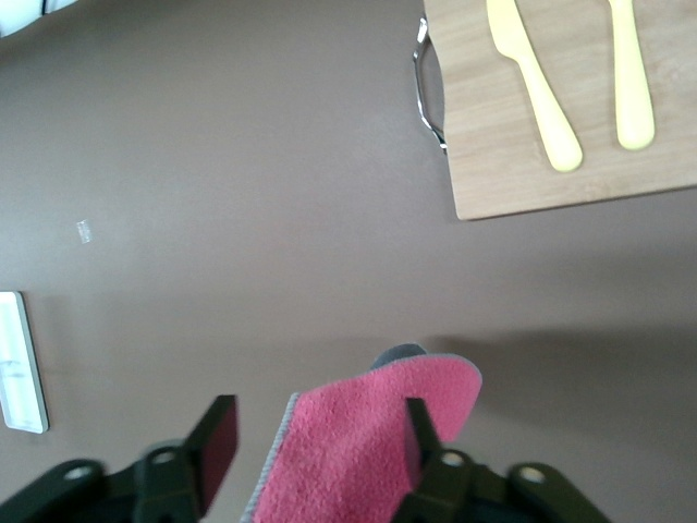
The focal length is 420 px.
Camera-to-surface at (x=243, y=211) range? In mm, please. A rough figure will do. 466 millimeters
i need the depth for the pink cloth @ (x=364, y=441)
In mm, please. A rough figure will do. 177 millimeters
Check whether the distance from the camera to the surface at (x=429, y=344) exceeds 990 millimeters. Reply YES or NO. NO
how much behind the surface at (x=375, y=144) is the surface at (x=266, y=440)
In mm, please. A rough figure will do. 110 millimeters
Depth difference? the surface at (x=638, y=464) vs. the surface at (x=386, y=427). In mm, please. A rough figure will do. 164 millimeters
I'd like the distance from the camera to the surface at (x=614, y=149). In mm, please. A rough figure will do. 309 millimeters
